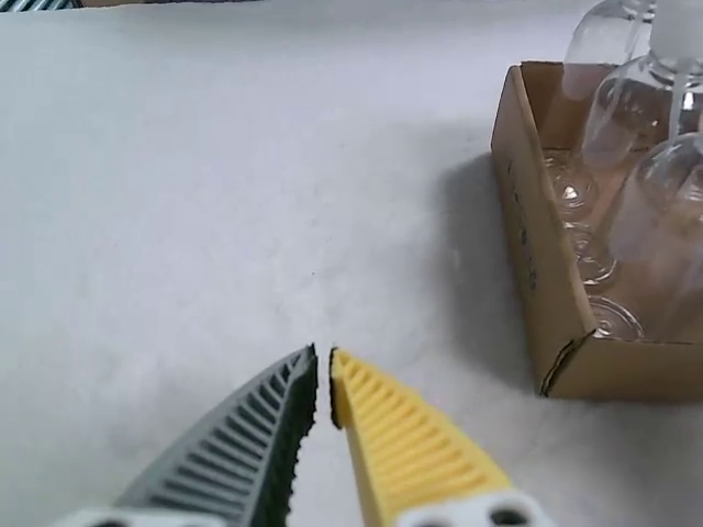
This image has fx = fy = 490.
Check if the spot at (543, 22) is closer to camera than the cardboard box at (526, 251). no
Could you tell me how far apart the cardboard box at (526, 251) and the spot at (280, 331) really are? 10.7 cm
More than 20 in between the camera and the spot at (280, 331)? no
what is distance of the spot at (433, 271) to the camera 22.4 cm
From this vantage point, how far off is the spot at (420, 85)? 31.5 cm
